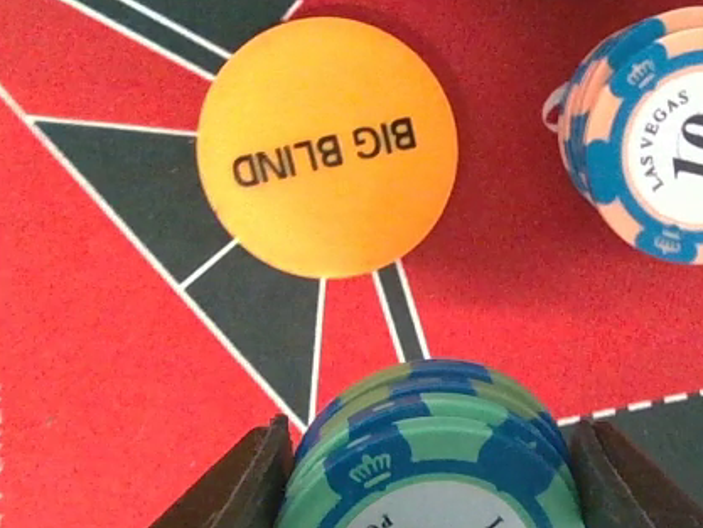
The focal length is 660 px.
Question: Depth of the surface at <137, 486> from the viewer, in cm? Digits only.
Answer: 14.7

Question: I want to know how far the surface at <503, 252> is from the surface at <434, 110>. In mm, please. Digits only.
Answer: 31

